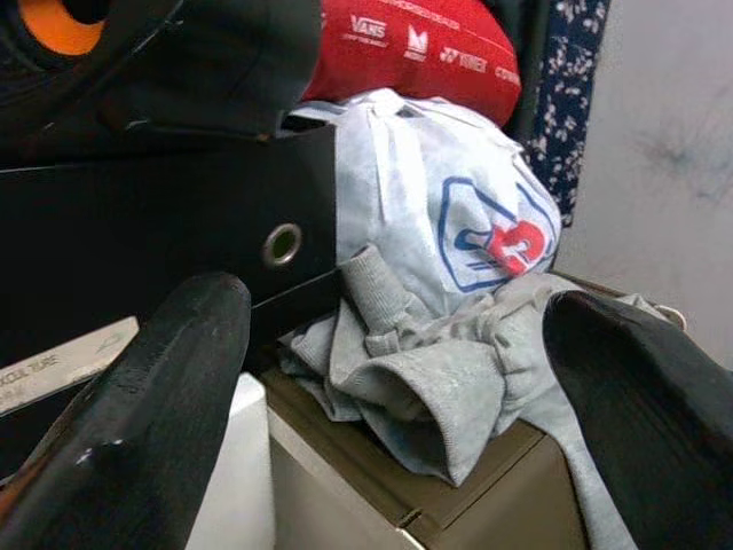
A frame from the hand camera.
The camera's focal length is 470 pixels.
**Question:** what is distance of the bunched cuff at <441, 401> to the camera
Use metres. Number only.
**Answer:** 0.222

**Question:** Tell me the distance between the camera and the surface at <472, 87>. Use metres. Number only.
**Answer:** 0.480

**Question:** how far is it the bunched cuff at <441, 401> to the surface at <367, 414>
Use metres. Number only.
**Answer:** 0.058

